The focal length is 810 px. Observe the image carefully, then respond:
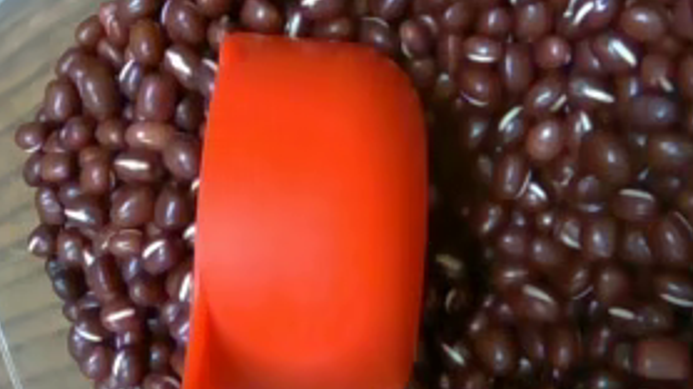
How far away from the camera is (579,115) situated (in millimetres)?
122

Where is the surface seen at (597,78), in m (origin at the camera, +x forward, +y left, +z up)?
(0.122, -0.034, 0.016)

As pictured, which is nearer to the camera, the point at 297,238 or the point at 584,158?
the point at 297,238

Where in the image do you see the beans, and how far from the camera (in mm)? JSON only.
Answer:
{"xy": [659, 158], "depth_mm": 120}

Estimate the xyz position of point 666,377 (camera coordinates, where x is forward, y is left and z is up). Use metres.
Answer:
(0.117, -0.042, -0.025)

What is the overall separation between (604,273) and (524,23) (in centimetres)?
3.7

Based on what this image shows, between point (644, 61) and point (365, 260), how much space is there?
5.0 cm

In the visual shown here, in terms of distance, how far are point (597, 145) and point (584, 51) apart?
0.53 inches

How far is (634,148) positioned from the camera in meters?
0.120

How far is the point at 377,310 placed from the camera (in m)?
0.104

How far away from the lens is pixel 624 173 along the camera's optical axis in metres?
0.120

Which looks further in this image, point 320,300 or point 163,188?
point 163,188

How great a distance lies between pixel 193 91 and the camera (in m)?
0.136

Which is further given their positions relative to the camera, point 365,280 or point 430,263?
point 430,263

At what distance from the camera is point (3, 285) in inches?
8.49

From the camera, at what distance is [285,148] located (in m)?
0.103

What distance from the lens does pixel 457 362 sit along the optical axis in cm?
12.5
